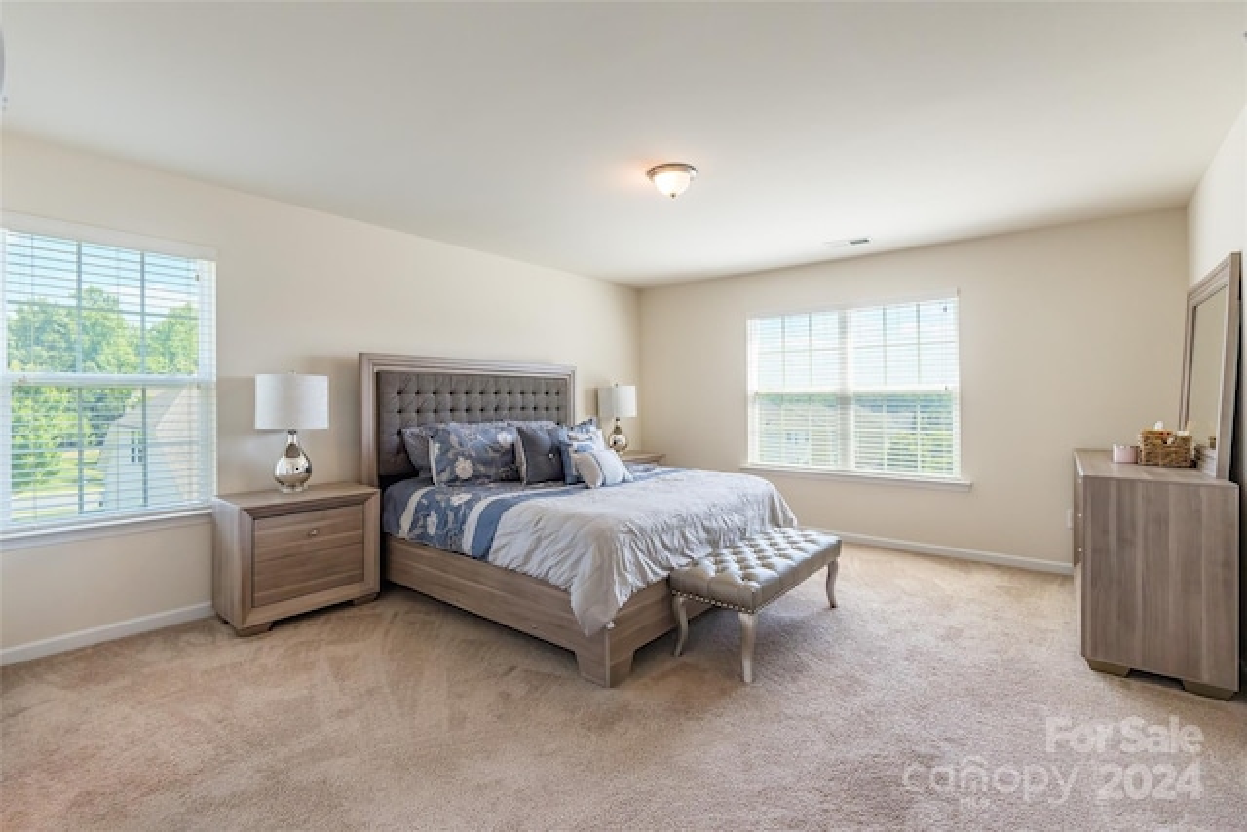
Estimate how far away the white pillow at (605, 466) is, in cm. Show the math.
Edge pixels: (574, 469), (628, 469)
True span ≈ 35.0 cm
Span in pixels = 628 − 574 = 54 px
Focal length ≈ 570 px
Distance = focal length × true span / span in pixels = 570 × 35.0 / 54 = 369.4 cm
